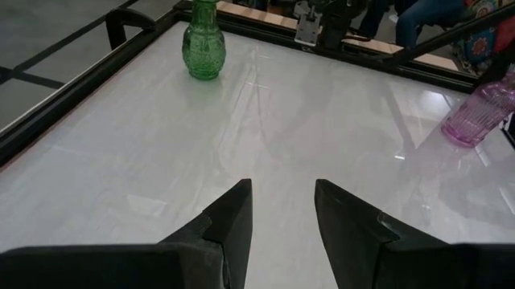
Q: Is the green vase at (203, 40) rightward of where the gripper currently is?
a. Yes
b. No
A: b.
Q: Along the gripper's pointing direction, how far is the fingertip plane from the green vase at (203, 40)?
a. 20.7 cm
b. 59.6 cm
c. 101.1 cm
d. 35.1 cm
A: d.
